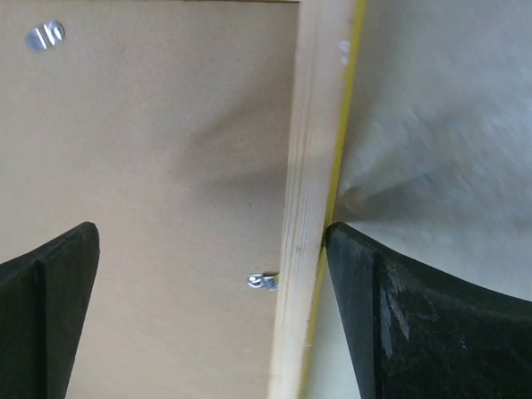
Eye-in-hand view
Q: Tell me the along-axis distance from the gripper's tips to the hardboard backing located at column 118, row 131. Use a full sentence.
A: Along the tool axis, the hardboard backing located at column 118, row 131 sits beyond the tool tip by 5.2cm.
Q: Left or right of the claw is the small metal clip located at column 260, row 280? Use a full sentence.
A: To bring the tool in line with the small metal clip located at column 260, row 280, nudge it right.
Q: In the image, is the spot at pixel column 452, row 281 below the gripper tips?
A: Yes.
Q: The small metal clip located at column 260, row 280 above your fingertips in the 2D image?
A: No.
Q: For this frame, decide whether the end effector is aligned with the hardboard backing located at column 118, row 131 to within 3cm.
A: no
